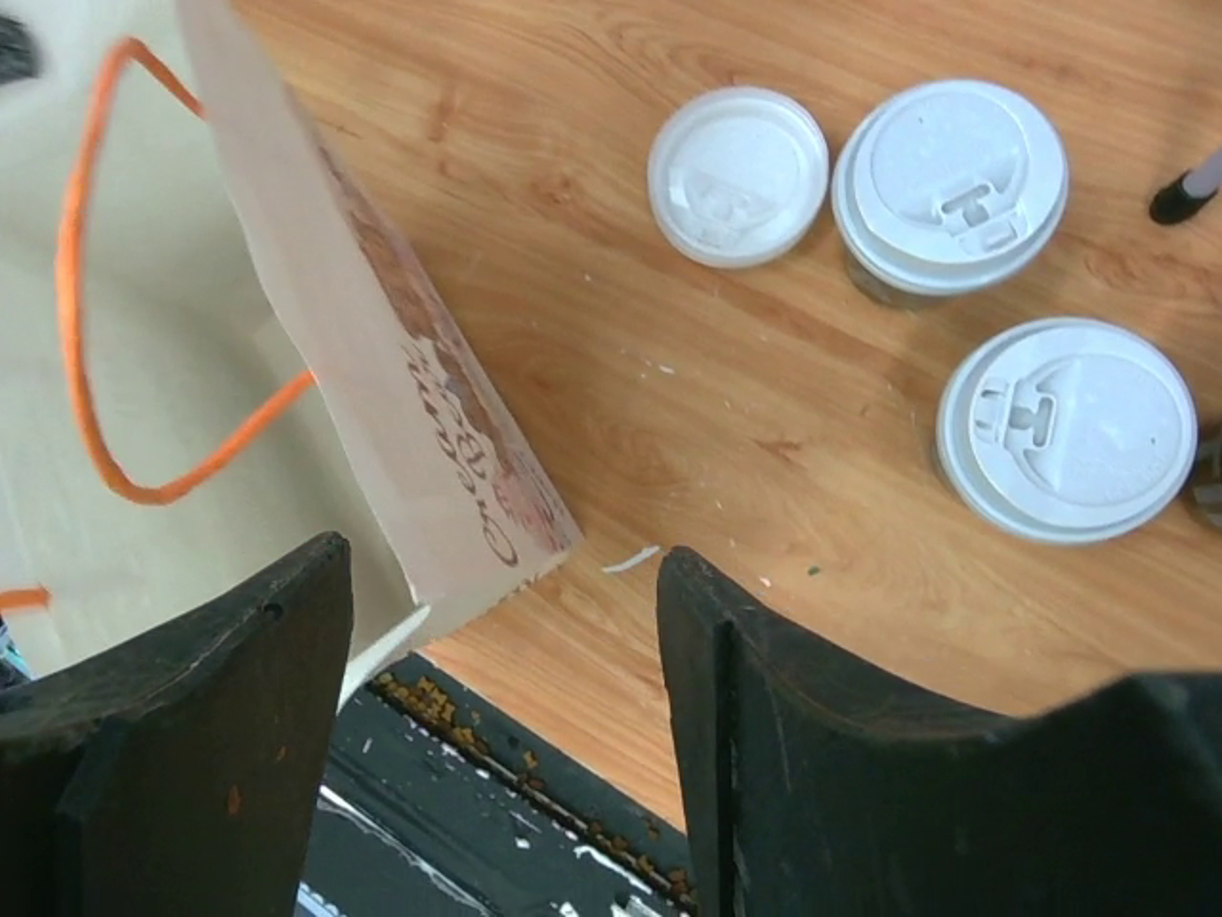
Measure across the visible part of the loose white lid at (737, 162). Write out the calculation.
Actual size ≈ 9.8 cm
Endpoints: (737, 86), (737, 268)
Size in pixels = 268 - 86 = 182 px
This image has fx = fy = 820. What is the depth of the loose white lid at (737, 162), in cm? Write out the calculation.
Distance from the camera = focal length × actual size / size in pixels = 820 × 9.8 / 182 = 44.2 cm
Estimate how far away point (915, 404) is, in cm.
42.2
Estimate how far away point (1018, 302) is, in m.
0.415
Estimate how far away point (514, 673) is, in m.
0.462
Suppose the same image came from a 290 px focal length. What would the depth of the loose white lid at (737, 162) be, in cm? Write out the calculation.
Distance from the camera = focal length × actual size / size in pixels = 290 × 9.8 / 182 = 15.6 cm
